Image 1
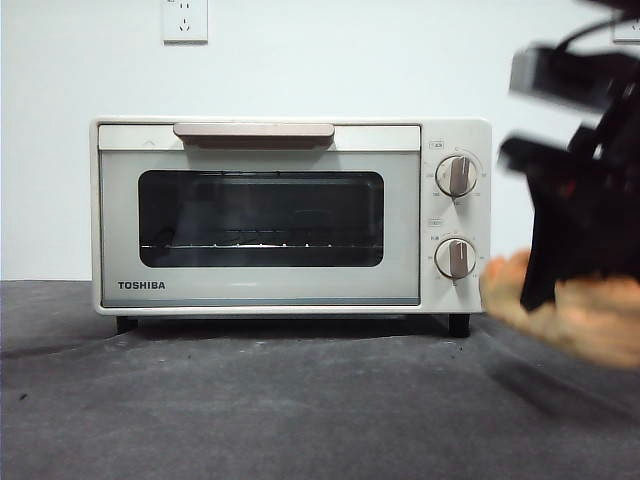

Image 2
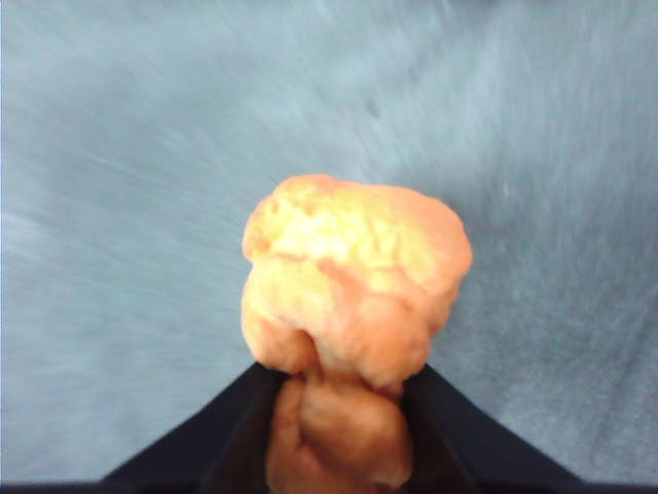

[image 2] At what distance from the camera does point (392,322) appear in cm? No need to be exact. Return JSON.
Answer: {"estimate_cm": 9}
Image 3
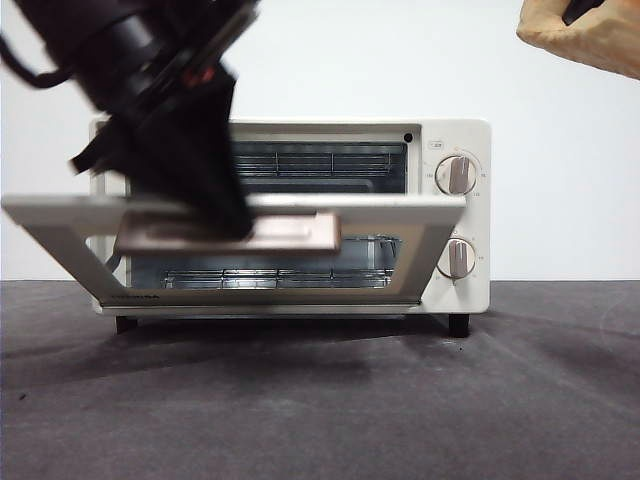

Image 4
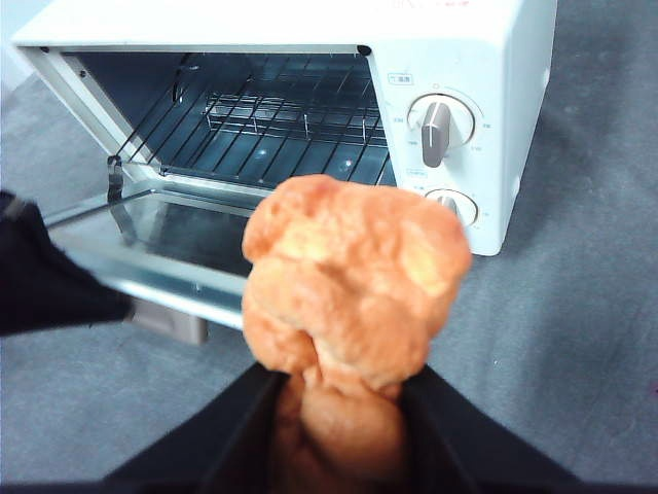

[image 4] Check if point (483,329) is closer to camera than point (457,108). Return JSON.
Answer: {"estimate": false}
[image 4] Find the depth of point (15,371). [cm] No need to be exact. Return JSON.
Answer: {"estimate_cm": 43}
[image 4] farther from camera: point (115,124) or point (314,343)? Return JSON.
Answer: {"estimate": "point (115,124)"}
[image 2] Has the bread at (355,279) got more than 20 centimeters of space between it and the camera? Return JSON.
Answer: {"estimate": false}
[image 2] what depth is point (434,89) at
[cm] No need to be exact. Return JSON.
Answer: {"estimate_cm": 20}
